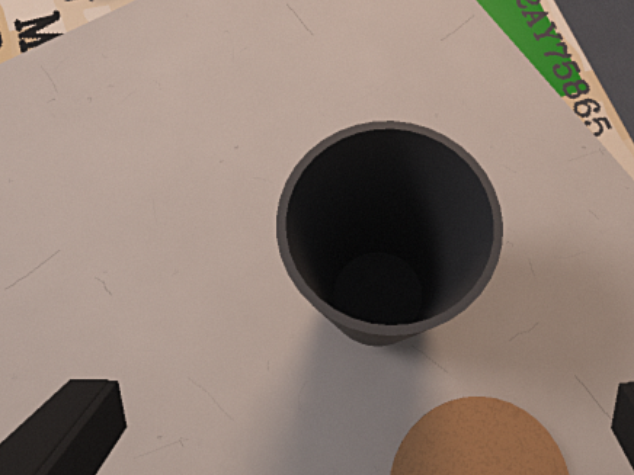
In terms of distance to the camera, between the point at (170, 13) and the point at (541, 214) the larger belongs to the point at (170, 13).
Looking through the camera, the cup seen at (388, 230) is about 261 millimetres away.
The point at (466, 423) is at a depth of 259 millimetres.
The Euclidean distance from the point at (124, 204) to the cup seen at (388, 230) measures 141 millimetres.
